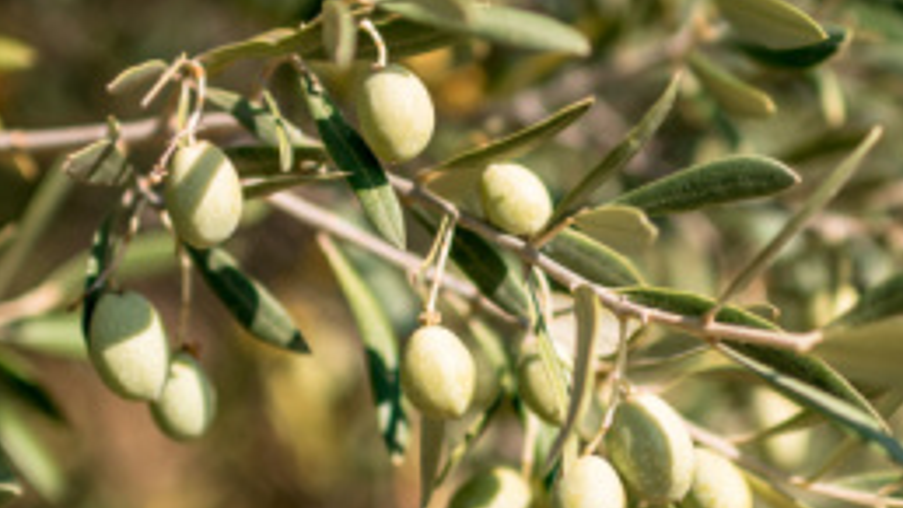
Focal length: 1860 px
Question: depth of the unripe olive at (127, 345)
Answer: 352 millimetres

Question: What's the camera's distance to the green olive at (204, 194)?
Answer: 332 millimetres

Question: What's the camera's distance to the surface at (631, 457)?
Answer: 335 millimetres

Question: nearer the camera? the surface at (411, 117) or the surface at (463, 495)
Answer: the surface at (411, 117)

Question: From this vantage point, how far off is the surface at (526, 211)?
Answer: 349 millimetres

